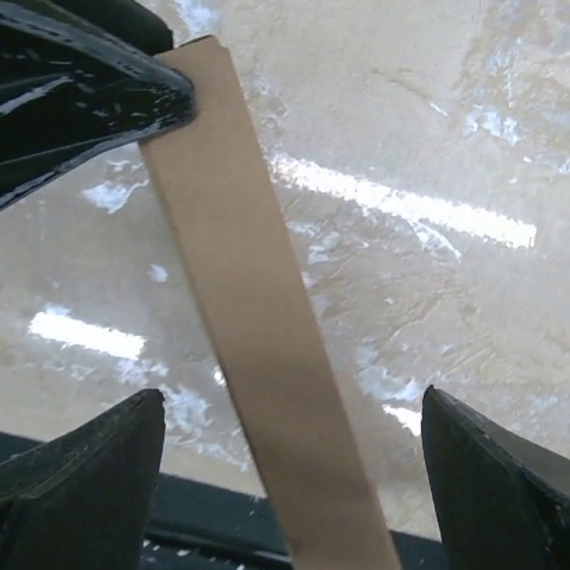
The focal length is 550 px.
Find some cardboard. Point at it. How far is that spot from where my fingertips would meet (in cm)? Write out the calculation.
Where the fingertips would meet: pixel (290, 400), depth ≈ 14.9 cm
Cardboard: pixel (208, 169), depth ≈ 15.6 cm
Ahead = object depth − fingertip depth = 15.6 − 14.9 = 0.7 cm
Right of the fingertips ≈ -2.3 cm
Down from the fingertips ≈ -6.5 cm
Straight-line distance = √(ahead² + right² + down²) = √(0.7² + (-2.3)² + (-6.5)²) = 6.9 cm
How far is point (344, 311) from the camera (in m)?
0.294
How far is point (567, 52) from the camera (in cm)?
27.6
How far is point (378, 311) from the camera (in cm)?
29.4
